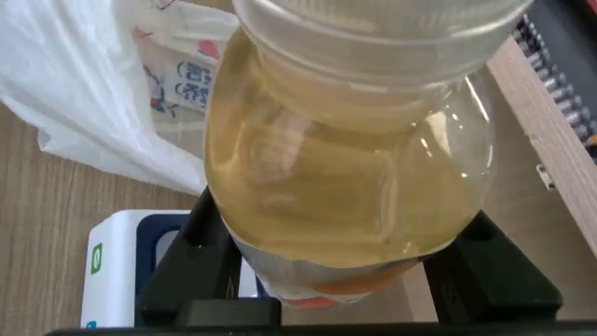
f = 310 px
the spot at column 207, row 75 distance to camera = 13.1 inches
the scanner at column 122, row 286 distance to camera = 6.8 inches
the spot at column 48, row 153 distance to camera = 8.2 inches
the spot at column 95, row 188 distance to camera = 8.8 inches
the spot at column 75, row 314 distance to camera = 7.6 inches
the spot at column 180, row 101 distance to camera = 11.6 inches
